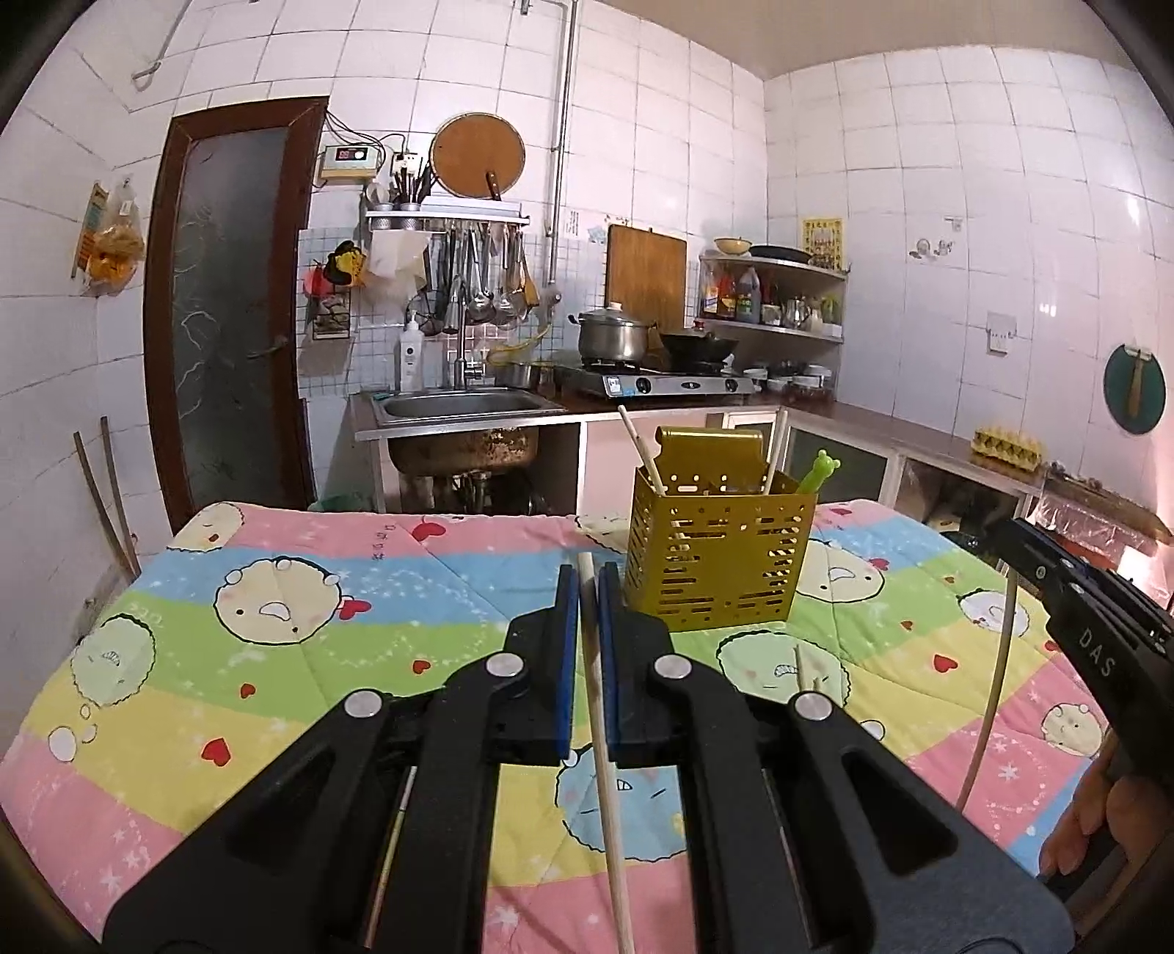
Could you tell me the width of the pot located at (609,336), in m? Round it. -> 0.23 m.
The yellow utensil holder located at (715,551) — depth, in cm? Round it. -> 36 cm.
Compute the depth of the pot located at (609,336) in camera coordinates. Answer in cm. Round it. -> 146 cm.
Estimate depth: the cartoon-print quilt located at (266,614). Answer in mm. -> 322 mm.
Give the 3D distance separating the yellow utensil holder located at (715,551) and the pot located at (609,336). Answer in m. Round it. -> 1.21 m.
